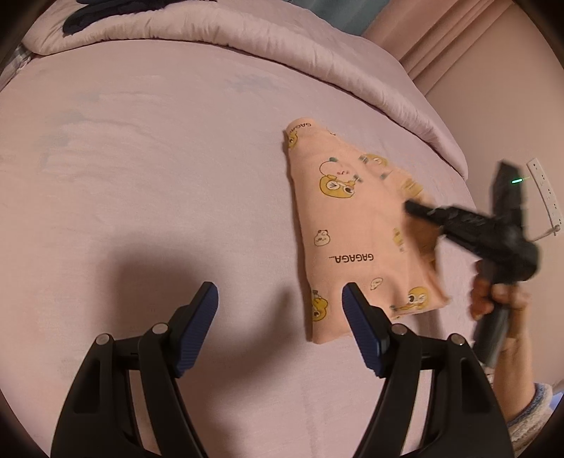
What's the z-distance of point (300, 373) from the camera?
13.4 cm.
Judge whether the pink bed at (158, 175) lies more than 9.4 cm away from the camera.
Yes.
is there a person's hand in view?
yes, there's a hand on the right side of the picture.
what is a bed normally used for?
sleeping or resting on
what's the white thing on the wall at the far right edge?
it looks like a power strip or outlet with something plugged into it.
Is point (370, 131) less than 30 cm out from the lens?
No.
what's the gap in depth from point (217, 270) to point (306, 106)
15.2 cm.
